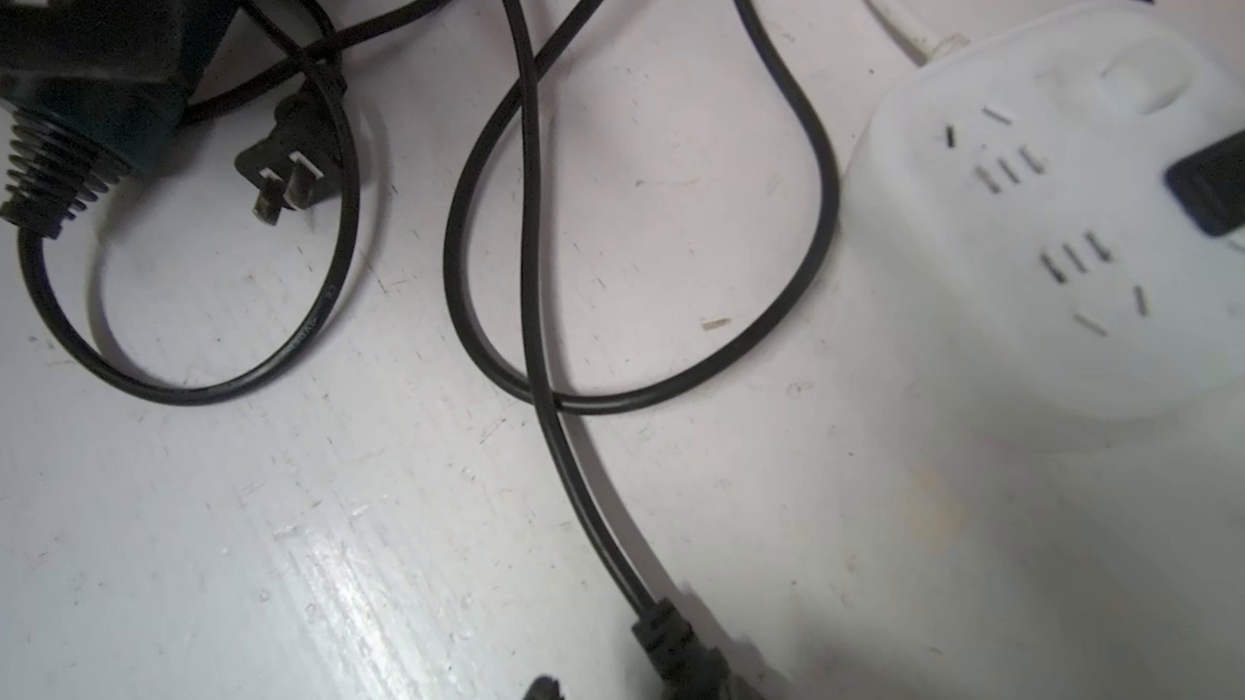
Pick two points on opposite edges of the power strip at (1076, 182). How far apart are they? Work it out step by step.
Physical size ≈ 9.5 cm
Opposite edges: (995, 40), (1197, 394)
Size in the image = √((1197 - 995)² + (394 - 40)²) = 408 px
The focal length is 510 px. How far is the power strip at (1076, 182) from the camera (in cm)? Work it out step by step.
Distance from the camera = focal length · physical size / size in the image = 510 · 9.5 / 408 = 11.9 cm
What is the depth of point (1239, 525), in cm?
12.8
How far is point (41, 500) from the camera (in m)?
0.143
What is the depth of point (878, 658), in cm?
12.3
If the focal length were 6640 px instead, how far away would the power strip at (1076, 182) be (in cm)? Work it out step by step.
Distance from the camera = focal length · physical size / size in the image = 6640 · 9.5 / 408 = 154.6 cm
